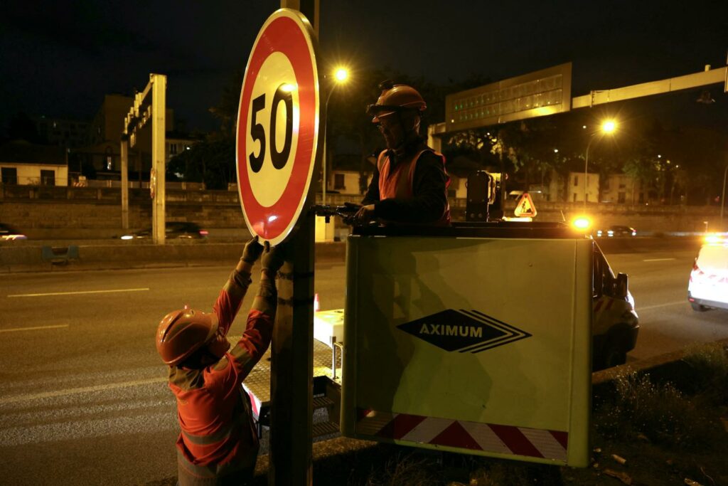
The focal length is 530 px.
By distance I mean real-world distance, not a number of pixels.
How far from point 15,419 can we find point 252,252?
164 inches

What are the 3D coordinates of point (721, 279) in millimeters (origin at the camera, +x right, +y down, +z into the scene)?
(7105, 720, 10492)

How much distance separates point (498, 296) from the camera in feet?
7.16

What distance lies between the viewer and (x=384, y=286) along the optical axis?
2.28 metres

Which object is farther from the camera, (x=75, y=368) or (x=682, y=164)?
(x=682, y=164)

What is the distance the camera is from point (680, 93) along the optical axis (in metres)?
13.4

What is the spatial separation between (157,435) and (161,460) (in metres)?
0.48

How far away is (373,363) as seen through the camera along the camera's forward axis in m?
2.34

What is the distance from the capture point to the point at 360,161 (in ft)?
220

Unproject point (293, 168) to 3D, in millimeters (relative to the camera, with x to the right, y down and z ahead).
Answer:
(-255, -266, 1905)

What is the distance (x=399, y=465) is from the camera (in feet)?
10.4

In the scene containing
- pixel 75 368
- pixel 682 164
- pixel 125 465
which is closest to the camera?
pixel 125 465

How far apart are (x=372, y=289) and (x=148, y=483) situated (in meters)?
1.84

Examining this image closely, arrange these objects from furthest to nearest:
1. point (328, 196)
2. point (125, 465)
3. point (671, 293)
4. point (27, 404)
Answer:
point (328, 196) → point (671, 293) → point (27, 404) → point (125, 465)

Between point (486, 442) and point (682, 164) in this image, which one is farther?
point (682, 164)

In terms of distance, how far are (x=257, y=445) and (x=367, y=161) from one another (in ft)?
189

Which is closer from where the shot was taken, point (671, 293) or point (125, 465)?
point (125, 465)

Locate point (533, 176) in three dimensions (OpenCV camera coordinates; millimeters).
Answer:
(22072, -8699, 68812)

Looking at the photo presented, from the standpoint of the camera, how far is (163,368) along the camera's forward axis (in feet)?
21.2

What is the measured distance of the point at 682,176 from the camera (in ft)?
239

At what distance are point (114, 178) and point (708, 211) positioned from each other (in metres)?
77.3

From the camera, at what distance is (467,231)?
2.26 m

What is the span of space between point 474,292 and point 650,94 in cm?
1406
